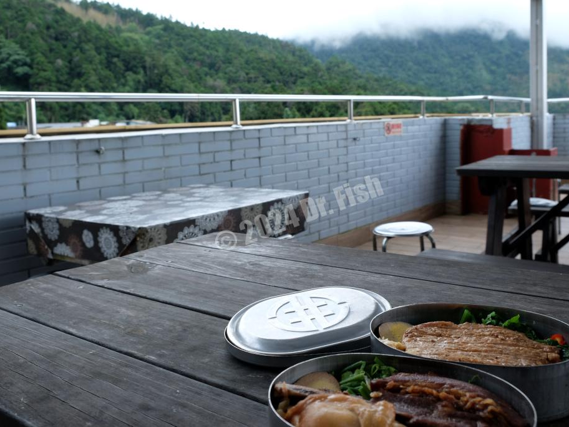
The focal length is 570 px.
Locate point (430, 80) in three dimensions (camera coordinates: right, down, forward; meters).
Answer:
(4.40, -4.02, 17.07)

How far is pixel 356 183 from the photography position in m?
5.16

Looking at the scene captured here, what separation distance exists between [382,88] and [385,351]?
11.6 m

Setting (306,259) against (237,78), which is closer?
(306,259)

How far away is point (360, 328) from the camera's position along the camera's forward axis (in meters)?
0.75

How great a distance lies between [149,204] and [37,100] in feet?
2.38

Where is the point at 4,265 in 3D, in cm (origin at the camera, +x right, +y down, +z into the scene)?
(-124, 23, 255)

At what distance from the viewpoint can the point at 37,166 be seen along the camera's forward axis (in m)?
2.64

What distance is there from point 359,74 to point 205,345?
37.2ft

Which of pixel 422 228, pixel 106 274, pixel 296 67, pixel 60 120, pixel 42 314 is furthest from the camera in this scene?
pixel 296 67

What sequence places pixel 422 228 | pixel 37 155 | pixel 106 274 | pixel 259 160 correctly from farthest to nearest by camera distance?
pixel 259 160 > pixel 422 228 > pixel 37 155 > pixel 106 274

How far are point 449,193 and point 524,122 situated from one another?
1624 mm

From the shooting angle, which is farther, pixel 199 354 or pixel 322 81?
pixel 322 81

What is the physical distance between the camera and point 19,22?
10.7m

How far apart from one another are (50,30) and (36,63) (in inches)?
38.9

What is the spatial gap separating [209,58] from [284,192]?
24.4ft

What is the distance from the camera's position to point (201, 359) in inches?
29.6

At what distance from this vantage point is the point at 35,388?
691 millimetres

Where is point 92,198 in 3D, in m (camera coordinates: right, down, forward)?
(-0.98, -0.07, 2.91)

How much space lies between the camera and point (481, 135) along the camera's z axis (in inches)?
252

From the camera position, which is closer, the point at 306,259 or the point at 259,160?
the point at 306,259

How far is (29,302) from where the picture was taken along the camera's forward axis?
105cm

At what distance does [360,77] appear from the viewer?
1140cm
